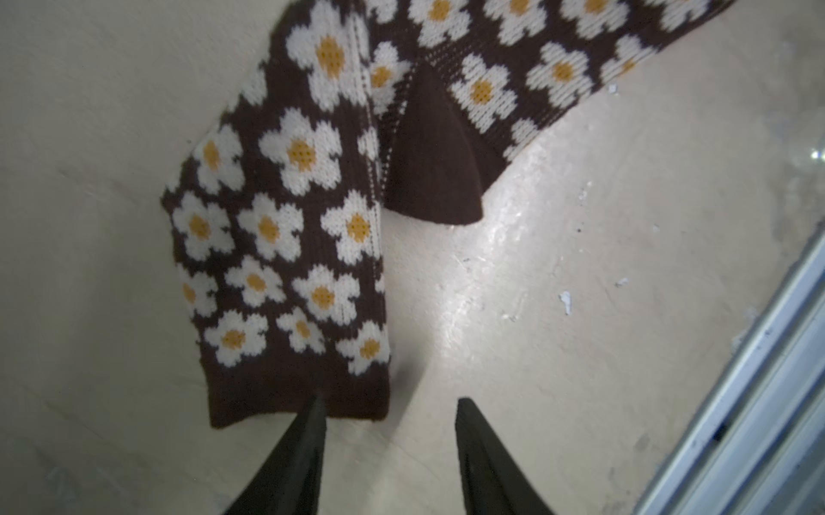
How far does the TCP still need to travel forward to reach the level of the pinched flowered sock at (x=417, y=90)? approximately 44mm
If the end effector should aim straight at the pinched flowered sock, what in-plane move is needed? right: 5mm / up: 89mm
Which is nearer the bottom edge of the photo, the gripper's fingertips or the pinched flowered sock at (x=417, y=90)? the gripper's fingertips
